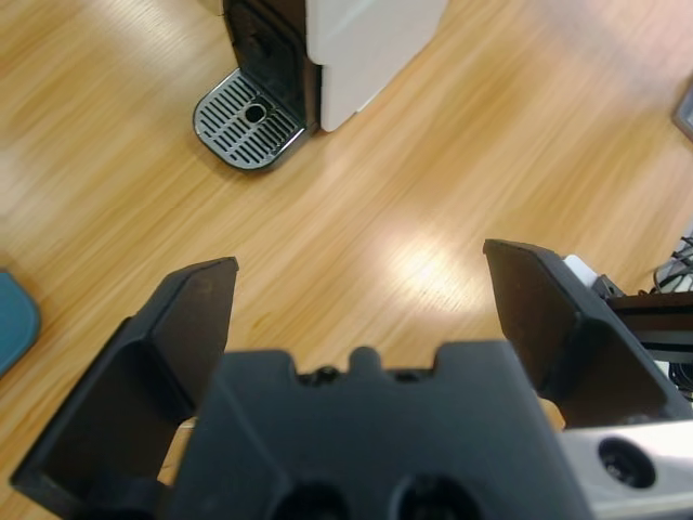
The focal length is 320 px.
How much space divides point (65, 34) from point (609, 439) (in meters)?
0.485

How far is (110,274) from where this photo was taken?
28.2 cm

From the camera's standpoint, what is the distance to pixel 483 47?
1.200ft

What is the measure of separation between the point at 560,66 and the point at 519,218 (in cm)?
20.3

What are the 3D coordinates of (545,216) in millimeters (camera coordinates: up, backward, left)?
(71, -352, -210)

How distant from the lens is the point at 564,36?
1.266ft

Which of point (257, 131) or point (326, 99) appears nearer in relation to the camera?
point (326, 99)

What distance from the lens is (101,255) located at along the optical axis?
283mm

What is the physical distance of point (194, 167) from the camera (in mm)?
303

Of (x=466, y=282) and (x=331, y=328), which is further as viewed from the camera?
(x=466, y=282)

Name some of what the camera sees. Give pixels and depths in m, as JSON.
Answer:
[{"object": "drip tray", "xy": [249, 120], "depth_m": 0.290}]

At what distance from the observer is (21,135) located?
0.926 ft

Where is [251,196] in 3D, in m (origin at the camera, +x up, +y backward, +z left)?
(0.081, -0.308, 0.098)

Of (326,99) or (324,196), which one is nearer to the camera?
(326,99)

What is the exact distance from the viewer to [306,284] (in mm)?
306

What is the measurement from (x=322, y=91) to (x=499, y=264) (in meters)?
0.222

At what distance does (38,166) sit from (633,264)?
61.5cm

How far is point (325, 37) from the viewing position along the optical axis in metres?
0.200
